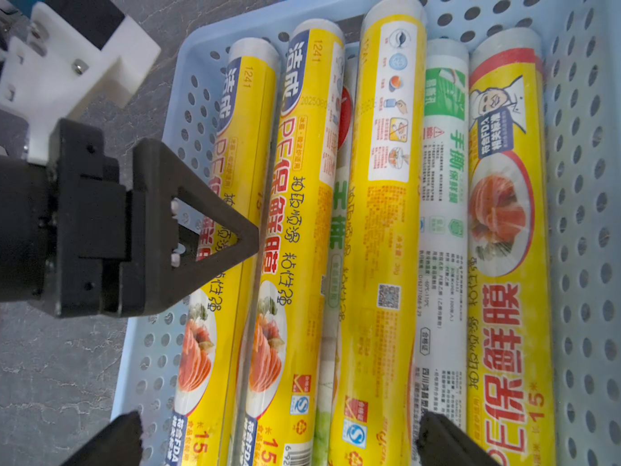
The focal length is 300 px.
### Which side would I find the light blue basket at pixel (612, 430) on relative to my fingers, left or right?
Right

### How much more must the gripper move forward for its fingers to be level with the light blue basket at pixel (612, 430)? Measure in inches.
0.7 in

